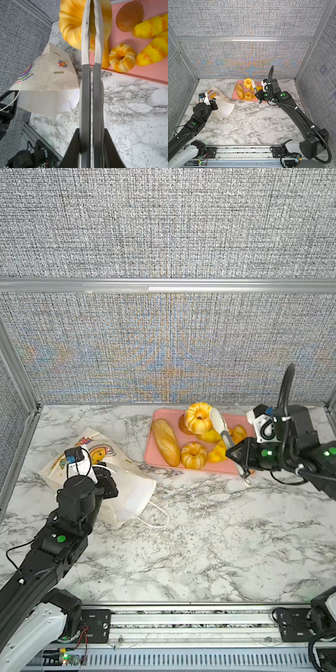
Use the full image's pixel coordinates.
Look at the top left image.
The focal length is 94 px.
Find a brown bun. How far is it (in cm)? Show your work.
Pixel: (129, 15)
Edges: (121, 6), (136, 24)
Apparent span = sqrt((136 - 121)**2 + (24 - 6)**2) = 23 px
True span ~ 8.2 cm
Depth = focal length * true span / apparent span = 94 * 8.2 / 23 = 33.5 cm
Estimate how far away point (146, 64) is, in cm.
28.6
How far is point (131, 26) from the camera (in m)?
0.32
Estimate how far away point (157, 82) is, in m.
0.27
